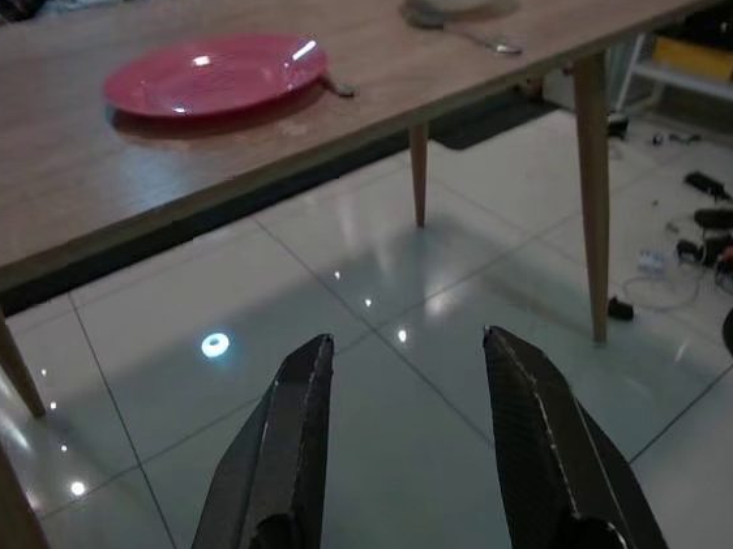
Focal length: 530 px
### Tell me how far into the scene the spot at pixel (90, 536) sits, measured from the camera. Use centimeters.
86 centimeters from the camera.

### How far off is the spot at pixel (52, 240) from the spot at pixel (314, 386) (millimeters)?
Straight line: 308 millimeters.

